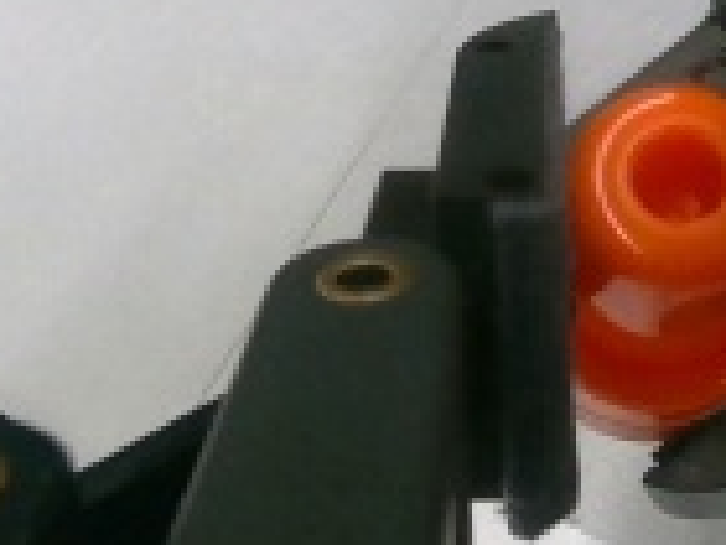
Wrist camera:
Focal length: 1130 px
What's the distance from my viewpoint to pixel [189, 132]?
253 mm
What's the distance from my viewpoint to pixel [650, 339]?
101 mm
What's the distance from my viewpoint to pixel [604, 360]?
101 mm
